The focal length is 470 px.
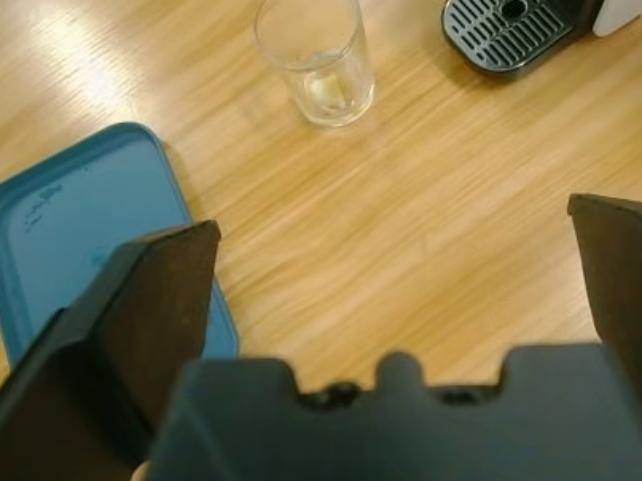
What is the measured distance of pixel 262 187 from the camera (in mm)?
393

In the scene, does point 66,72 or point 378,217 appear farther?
point 66,72

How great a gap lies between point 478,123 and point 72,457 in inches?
13.62

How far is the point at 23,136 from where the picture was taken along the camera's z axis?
0.462 meters

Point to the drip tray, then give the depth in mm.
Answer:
(513,3), 348 mm

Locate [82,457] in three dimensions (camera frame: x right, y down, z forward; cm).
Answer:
(-3.7, 3.4, 8.0)

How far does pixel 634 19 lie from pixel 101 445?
17.21 inches

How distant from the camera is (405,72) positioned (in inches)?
15.13

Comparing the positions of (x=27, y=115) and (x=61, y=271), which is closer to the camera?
(x=61, y=271)

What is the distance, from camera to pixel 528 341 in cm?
31.8

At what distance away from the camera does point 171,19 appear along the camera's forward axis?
0.454 meters

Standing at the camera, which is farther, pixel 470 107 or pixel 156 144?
pixel 156 144

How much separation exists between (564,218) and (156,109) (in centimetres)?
34.7

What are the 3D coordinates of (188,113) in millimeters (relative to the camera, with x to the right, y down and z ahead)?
(-110, -107, 426)

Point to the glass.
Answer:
(314, 48)

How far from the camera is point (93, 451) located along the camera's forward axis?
0.083m

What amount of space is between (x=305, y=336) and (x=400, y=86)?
213 millimetres

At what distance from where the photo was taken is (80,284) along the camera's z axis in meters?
0.409

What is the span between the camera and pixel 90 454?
82 mm
